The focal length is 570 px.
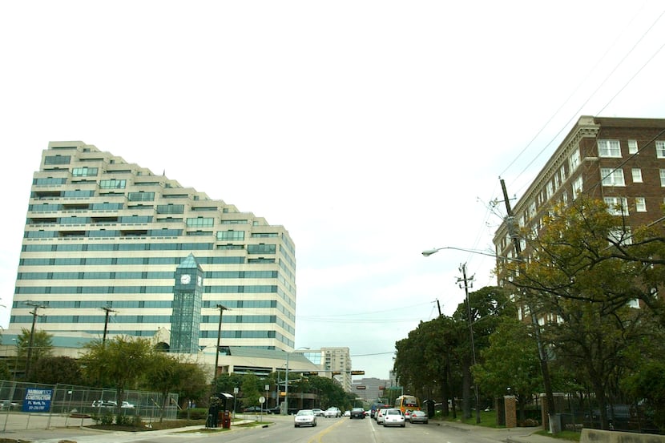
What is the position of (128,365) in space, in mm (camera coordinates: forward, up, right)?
(36250, -9136, -12917)

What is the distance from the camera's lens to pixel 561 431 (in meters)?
30.8

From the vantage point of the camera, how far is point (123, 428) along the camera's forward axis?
111ft

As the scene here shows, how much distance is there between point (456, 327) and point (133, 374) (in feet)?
98.4

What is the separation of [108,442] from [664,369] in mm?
23279

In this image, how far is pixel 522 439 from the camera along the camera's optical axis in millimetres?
28297

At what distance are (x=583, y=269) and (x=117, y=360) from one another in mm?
28062

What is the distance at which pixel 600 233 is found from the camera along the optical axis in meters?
21.4

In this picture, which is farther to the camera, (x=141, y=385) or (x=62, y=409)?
(x=141, y=385)

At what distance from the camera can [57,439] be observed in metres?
24.5

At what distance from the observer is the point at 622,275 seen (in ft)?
71.9

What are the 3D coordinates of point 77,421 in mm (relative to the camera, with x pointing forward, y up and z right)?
(37719, -13203, -16820)

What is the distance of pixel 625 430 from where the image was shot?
92.8 ft

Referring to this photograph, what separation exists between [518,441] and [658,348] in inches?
300

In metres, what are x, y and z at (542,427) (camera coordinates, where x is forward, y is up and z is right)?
(38.50, -13.85, 14.10)

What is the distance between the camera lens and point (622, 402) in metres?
36.9

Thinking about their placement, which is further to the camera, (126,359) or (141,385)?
(141,385)

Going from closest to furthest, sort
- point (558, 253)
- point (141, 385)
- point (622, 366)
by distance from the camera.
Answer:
point (558, 253), point (622, 366), point (141, 385)

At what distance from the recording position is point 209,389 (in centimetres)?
6981

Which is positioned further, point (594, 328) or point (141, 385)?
point (141, 385)

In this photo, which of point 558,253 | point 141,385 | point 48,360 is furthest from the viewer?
point 48,360

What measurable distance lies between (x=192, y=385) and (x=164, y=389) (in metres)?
12.4

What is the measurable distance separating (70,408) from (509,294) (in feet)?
100
